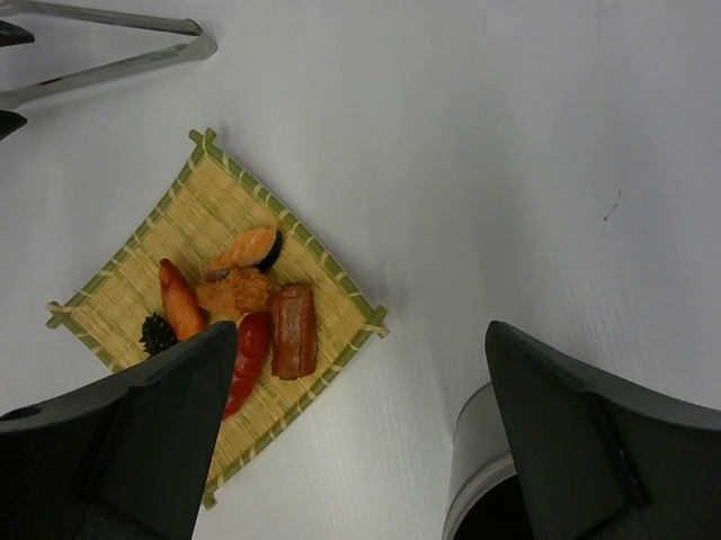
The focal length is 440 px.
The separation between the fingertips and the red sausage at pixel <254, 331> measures 20.3 centimetres.
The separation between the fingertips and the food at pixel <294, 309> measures 18.7 centimetres.
